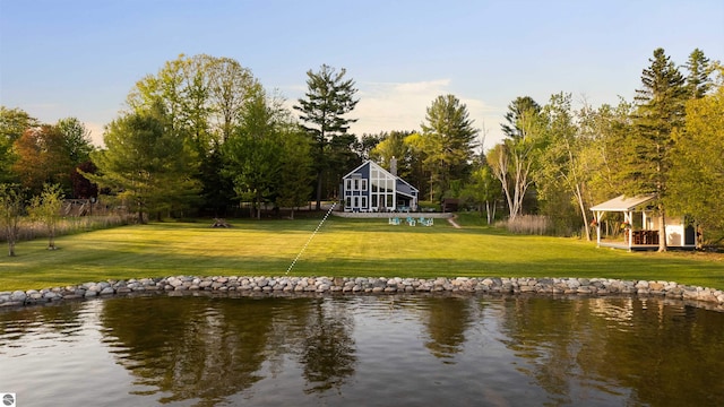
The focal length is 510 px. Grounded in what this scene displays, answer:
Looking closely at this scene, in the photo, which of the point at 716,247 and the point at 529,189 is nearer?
the point at 716,247

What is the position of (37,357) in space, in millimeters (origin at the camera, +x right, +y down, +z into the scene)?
(-6043, 2879, 9453)

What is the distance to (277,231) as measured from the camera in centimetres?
3369

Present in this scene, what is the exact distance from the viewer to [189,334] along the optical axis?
11148mm

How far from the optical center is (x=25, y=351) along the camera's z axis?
9812mm

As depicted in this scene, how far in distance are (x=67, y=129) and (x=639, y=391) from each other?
76022 mm

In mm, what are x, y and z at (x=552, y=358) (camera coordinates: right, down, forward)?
(3628, 2960, 9648)

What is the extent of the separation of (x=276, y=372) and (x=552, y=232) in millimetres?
30258

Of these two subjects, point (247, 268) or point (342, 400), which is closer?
point (342, 400)

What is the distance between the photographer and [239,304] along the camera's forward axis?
1401 cm

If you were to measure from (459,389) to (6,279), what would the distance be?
551 inches

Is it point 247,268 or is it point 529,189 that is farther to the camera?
point 529,189

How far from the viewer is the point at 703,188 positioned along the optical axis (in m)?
21.0

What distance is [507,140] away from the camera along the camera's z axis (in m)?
50.7

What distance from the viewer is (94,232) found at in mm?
28797

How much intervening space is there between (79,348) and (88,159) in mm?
56241

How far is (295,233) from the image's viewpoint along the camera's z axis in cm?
3189

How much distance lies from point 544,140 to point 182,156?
108 ft

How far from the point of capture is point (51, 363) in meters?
9.20

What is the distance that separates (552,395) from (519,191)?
39.5m

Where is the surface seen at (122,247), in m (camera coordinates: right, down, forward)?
(-10.75, 1.96, 22.78)

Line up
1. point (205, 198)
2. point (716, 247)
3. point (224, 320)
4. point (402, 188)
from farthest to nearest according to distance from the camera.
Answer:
point (402, 188)
point (205, 198)
point (716, 247)
point (224, 320)

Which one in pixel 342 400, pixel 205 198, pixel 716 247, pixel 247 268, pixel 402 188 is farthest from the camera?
pixel 402 188
